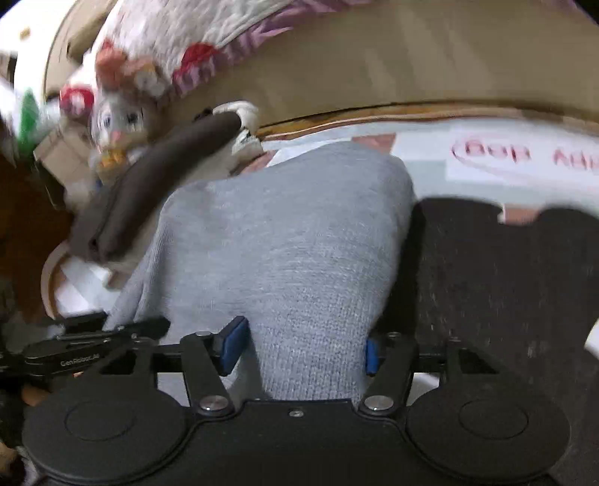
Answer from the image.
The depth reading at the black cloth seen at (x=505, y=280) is 16 centimeters.
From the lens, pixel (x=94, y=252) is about 32 centimeters away.
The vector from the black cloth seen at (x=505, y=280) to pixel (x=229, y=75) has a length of 58 centimeters.
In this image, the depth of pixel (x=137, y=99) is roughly 56 centimeters.
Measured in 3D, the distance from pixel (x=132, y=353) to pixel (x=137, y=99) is 76 centimeters.
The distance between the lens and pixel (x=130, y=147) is 60 centimeters.
